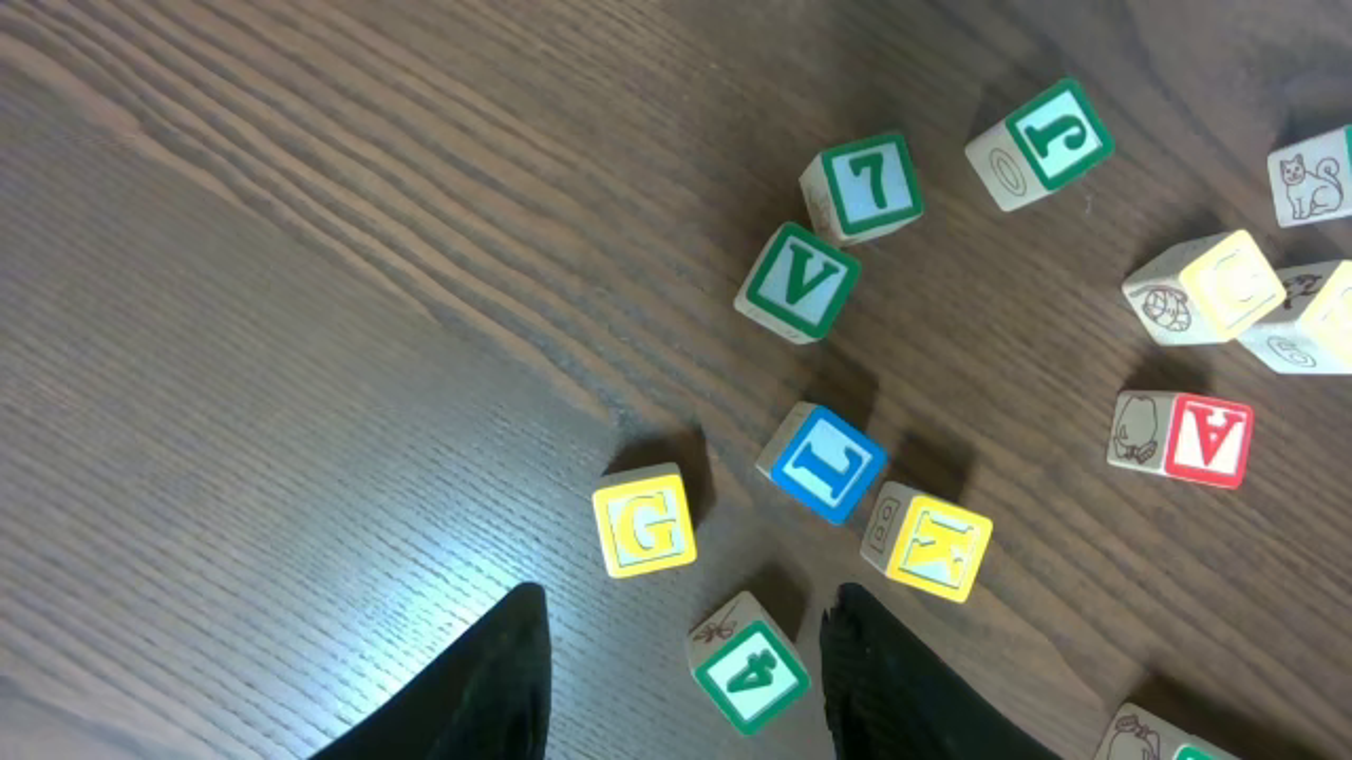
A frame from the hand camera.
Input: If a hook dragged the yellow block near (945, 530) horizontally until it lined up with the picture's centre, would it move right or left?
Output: left
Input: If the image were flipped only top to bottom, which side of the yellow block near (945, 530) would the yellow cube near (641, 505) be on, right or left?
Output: left
